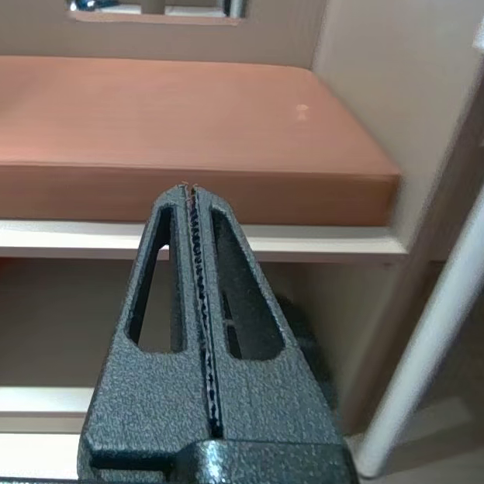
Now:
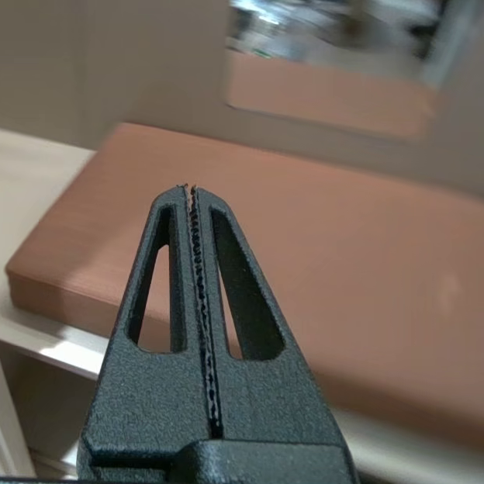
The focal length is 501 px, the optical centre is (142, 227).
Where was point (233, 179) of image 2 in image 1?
[95, 76]
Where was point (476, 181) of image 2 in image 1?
[292, 55]
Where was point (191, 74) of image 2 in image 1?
out of view
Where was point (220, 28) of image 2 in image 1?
out of view
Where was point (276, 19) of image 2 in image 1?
out of view
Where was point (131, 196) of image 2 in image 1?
[0, 96]
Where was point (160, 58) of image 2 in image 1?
out of view
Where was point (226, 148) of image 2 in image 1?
[80, 60]
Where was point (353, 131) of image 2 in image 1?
[188, 25]
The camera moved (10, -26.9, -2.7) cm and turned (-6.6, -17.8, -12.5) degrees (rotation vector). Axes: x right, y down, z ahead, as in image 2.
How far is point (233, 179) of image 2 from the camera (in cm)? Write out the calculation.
Same point in image 1: (95, 76)
Lens distortion: small
Corrected for the turn = (95, 76) rotated by (6.6, 17.8, 12.5) degrees = (297, 15)
Disparity in y = 15 − 179 = -164 px
Pixels from centre = 15 − 227 = -212 px
Depth = (focal length × move down − pixels from centre × move ahead) / disparity = (501 × (-26.9) − (-212) × (-2.7)) / (-164) = (-13476.9 − 572.4) / (-164) = -14049.3 / (-164) = 85.7 cm
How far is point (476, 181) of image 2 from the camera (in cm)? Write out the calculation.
Same point in image 1: (292, 55)
Lens distortion: small
Corrected for the turn = (292, 55) rotated by (6.6, 17.8, 12.5) degrees = (551, 15)
Disparity in y = 15 − 181 = -166 px
Pixels from centre = 15 − 227 = -212 px
Depth = (focal length × move down − pixels from centre × move ahead) / disparity = (501 × (-26.9) − (-212) × (-2.7)) / (-166) = (-13476.9 − 572.4) / (-166) = -14049.3 / (-166) = 84.6 cm
